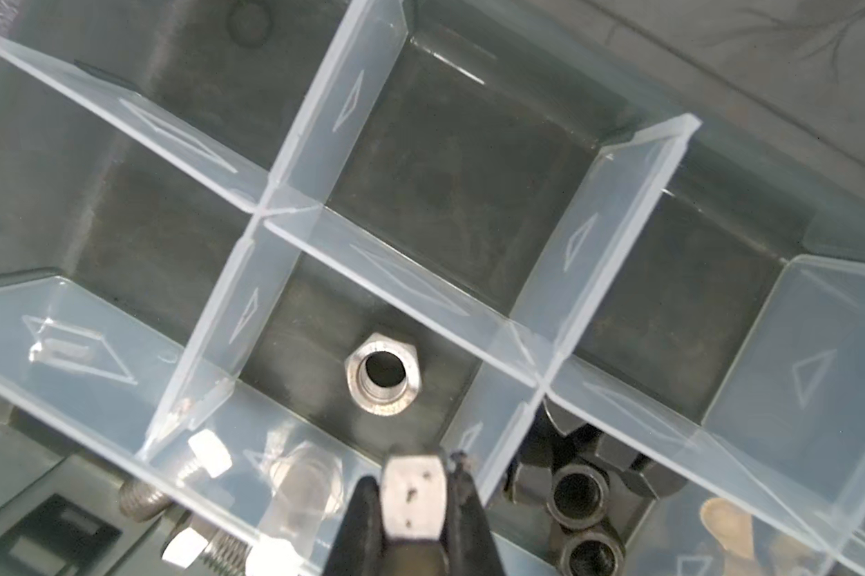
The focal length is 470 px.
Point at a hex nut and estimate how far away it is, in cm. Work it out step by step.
Location: (387, 391)
Opposite edges: (376, 332), (390, 415)
Span in the image = sqrt((390 - 376)^2 + (415 - 332)^2) = 84 px
Actual span: about 2.5 cm
Distance from the camera = focal length * actual span / span in the image = 470 * 2.5 / 84 = 14.0 cm
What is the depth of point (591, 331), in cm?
15.6
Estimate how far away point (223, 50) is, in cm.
15.5
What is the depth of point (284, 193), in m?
0.110
